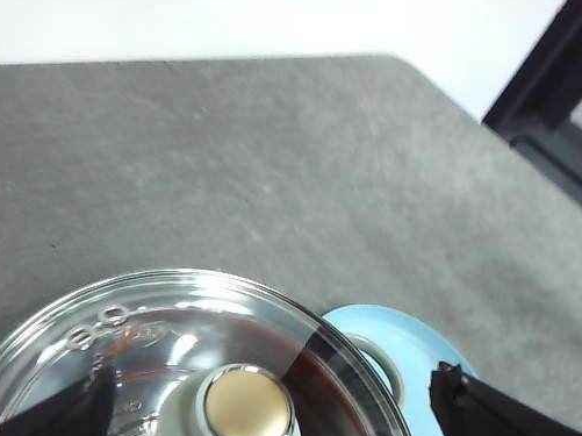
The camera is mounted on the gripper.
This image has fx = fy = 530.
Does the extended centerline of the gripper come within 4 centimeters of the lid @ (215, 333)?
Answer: no
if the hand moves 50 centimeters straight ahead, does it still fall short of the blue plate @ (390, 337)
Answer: no
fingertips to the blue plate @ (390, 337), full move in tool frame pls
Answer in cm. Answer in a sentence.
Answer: Move the gripper 12.1 centimeters to the right, 18.2 centimeters down and 37.8 centimeters forward.
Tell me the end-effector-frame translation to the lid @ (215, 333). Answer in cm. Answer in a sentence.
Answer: It's 3.9 centimeters to the left, 8.7 centimeters down and 20.0 centimeters forward in the gripper's frame.
